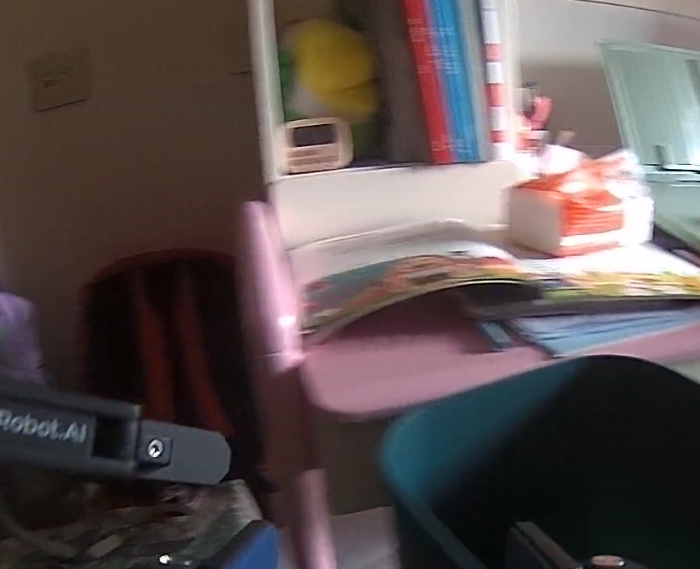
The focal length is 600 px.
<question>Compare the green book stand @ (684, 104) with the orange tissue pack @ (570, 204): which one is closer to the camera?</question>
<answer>the orange tissue pack</answer>
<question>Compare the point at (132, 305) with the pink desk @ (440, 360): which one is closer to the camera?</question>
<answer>the pink desk @ (440, 360)</answer>
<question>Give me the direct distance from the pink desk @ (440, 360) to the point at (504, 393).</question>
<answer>5.7 cm</answer>
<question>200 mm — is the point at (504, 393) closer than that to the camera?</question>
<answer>no</answer>
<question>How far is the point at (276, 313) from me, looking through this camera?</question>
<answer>42.9 cm</answer>
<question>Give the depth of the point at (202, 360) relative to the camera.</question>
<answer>84.2 cm</answer>
